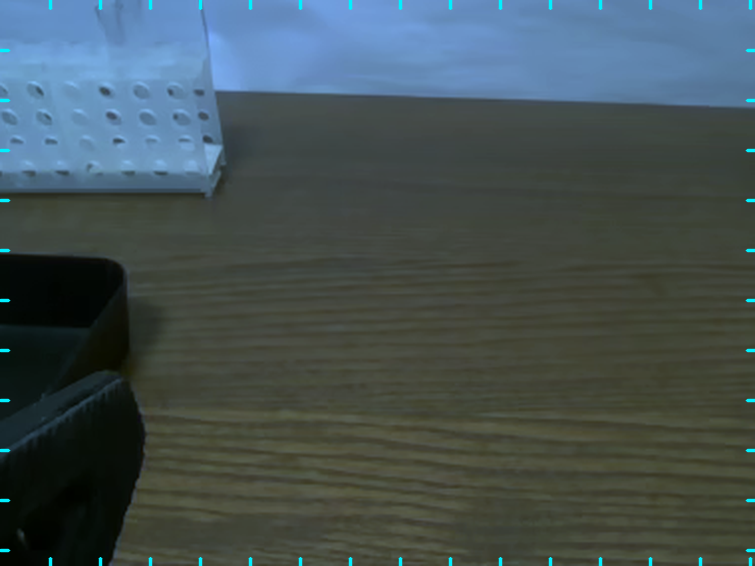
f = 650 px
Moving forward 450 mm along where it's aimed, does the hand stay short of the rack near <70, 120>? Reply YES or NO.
NO
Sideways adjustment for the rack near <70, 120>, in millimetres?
261 mm left
